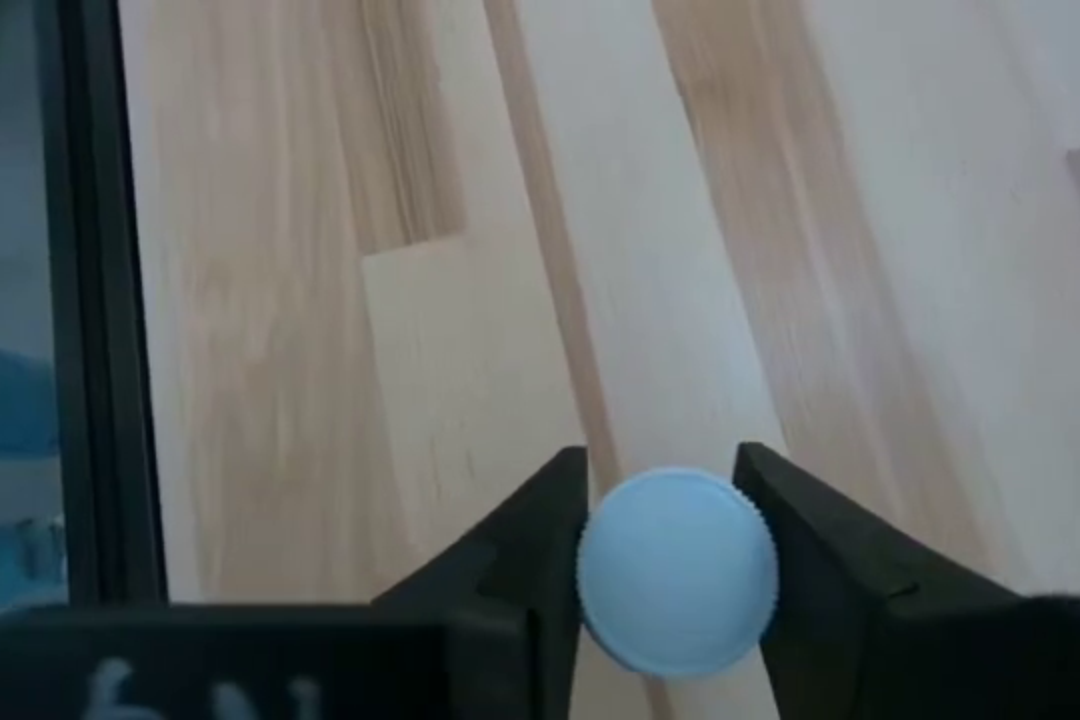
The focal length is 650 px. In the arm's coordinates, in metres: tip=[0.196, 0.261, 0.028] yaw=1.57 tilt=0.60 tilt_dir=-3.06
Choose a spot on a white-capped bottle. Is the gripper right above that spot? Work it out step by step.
White-capped bottle: at (677, 571)
Spot straight below the gripper: (660, 473)
Gap right in the image ≈ 0.001 m
Gap up in the image ≈ -0.014 m
Image right, in the arm's axes = (cos(yaw), sin(yaw)) = (cos(1.57), sin(1.57)) = (0.001, 1.000)
Image up, in the arm's axes = (-sin(yaw), cos(yaw)) = (-1.000, 0.001)
Move = gap right × image right + gap up × image up = 0.001 × (0.001, 1.000) + (-0.014) × (-1.000, 0.001) = (0.014, 0.001) m
Target = tip + move = (0.196, 0.261) + (0.014, 0.001) = (0.210, 0.262) m
Length of the move = √(0.014² + 0.001²) = 0.014 m
Lined up (within 0.02 m)? 0.014 < 0.02, so yes
